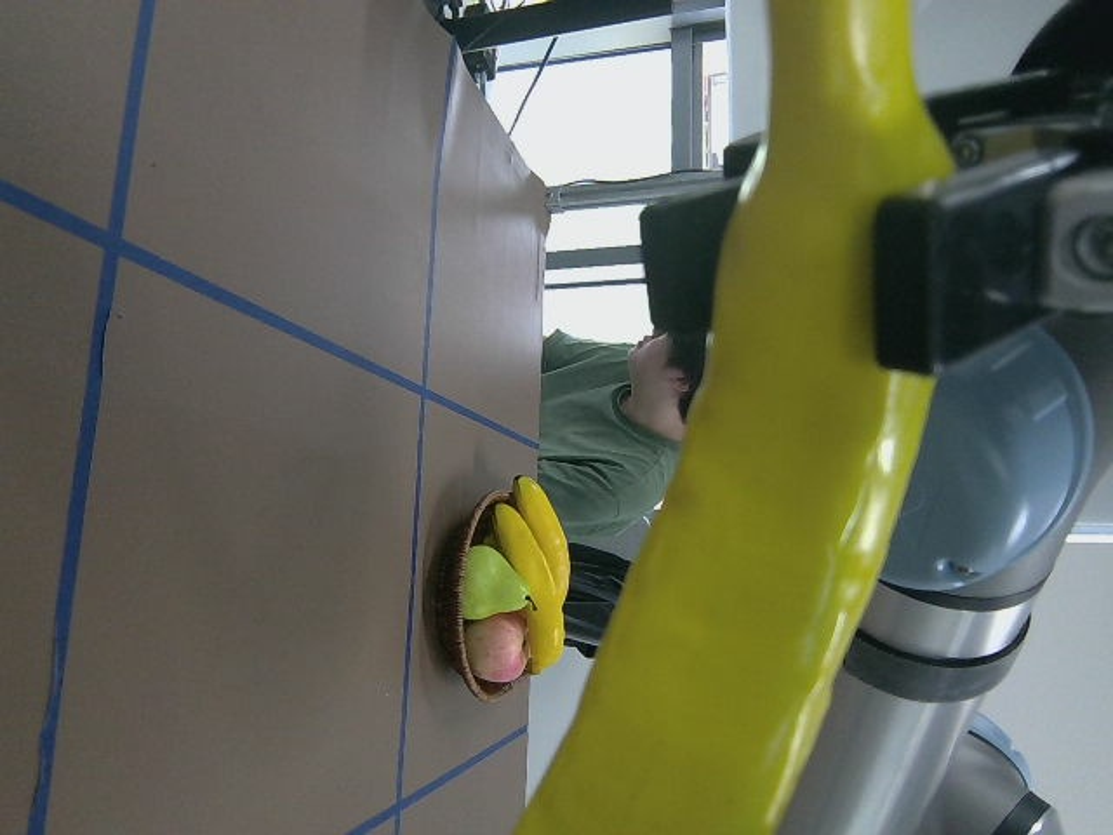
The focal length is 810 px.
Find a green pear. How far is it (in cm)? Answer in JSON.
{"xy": [496, 590], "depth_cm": 82.0}
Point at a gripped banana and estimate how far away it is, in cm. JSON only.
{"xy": [705, 700], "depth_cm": 14.1}
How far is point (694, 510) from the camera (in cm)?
14.2
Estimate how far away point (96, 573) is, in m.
0.424
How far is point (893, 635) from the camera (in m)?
0.284
